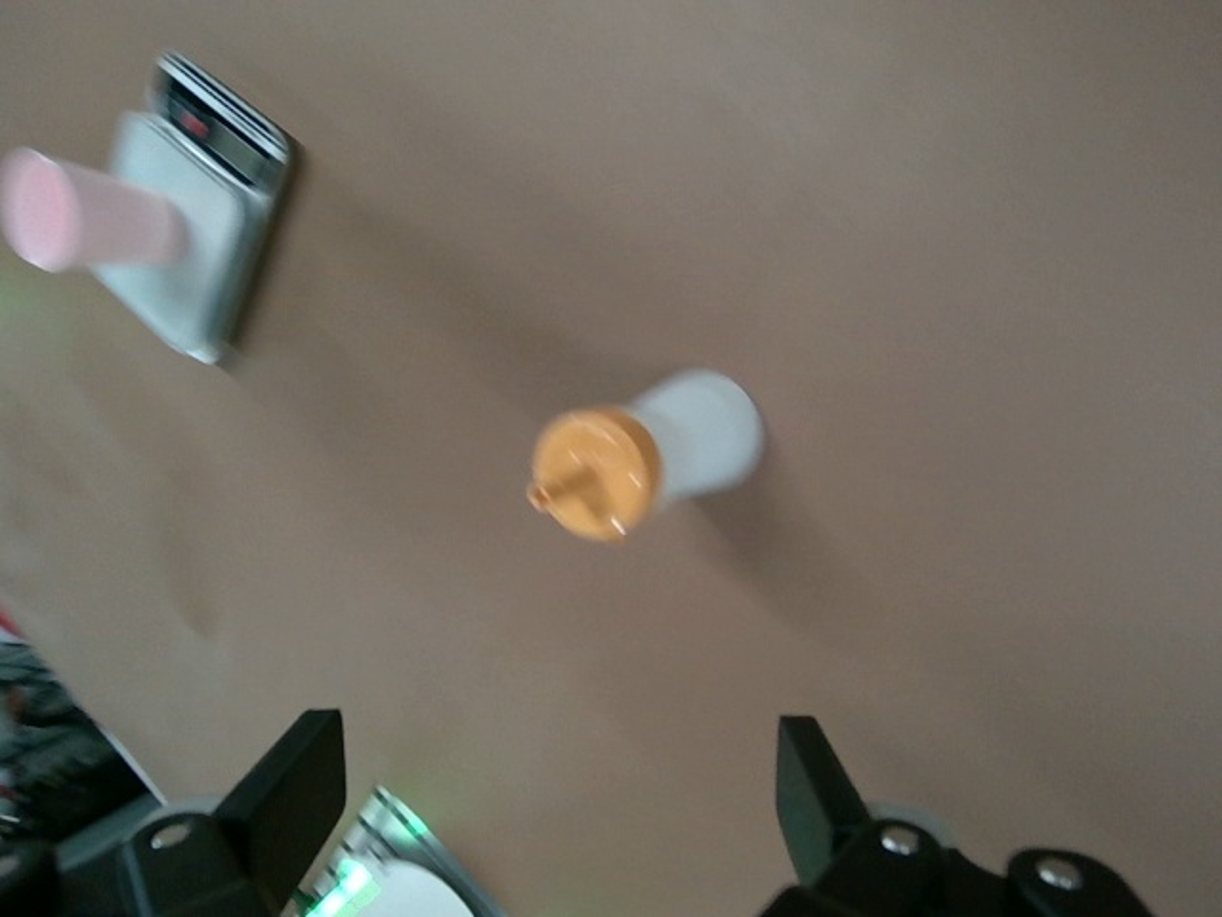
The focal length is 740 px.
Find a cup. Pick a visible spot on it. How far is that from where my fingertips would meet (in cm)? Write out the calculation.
Where the fingertips would meet: at (567, 730), depth ≈ 16.4 cm
Cup: at (86, 213), depth ≈ 50.2 cm
Forward = object depth − fingertip depth = 50.2 − 16.4 = 33.8 cm
Right of the fingertips ≈ -35.3 cm
Down from the fingertips ≈ -23.1 cm
Distance = √(forward² + right² + down²) = √(33.8² + (-35.3)² + (-23.1)²) = 54.1 cm
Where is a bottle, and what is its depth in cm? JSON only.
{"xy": [650, 457], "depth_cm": 31.2}
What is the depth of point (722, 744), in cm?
48.0
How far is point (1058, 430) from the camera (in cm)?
37.0
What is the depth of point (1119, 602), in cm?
37.0
